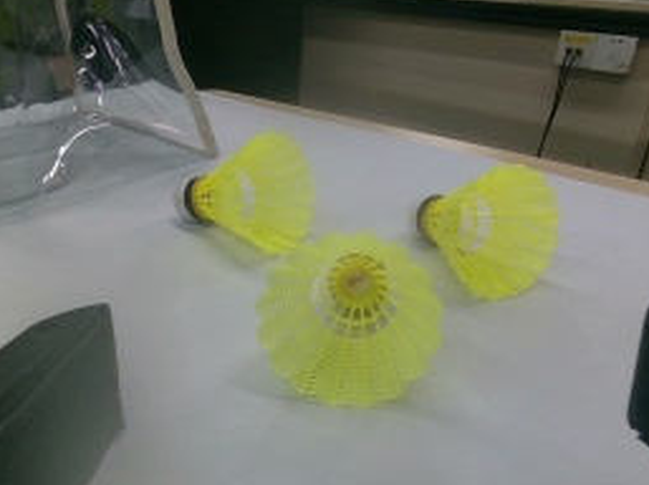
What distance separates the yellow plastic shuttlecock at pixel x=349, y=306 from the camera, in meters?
0.242 meters
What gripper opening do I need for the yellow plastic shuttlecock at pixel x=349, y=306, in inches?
2.5 inches
